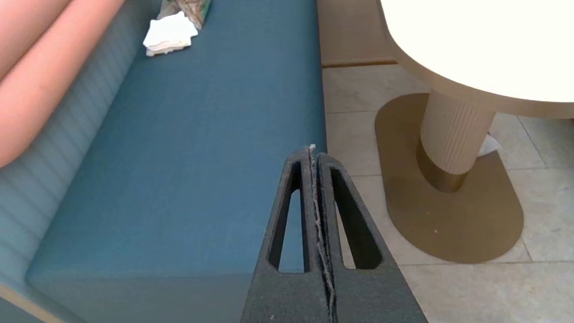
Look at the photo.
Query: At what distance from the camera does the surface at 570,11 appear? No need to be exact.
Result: It's 45 centimetres away.
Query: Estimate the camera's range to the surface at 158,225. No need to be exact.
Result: The surface at 158,225 sits about 64 centimetres away.
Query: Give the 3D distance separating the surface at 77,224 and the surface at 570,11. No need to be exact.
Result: About 80 centimetres apart.
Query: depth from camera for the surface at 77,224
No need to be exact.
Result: About 66 centimetres.
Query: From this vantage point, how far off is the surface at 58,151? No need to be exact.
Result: Approximately 72 centimetres.
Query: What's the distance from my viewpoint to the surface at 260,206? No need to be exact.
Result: Maybe 65 centimetres.
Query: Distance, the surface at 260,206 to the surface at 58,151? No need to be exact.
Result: It comes to 43 centimetres.
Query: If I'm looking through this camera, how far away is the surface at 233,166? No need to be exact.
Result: Around 72 centimetres.
